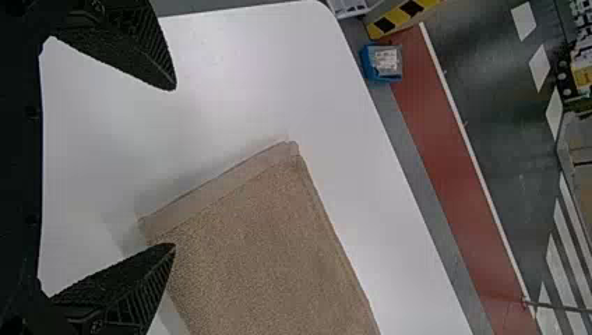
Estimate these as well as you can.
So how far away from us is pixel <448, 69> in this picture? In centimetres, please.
285.8
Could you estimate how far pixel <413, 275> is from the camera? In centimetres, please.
41.9
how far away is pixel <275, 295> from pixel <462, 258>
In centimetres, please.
246.5
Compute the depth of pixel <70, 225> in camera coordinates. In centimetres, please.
19.2
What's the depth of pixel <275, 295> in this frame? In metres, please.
0.272
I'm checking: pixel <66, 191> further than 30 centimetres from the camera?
nope
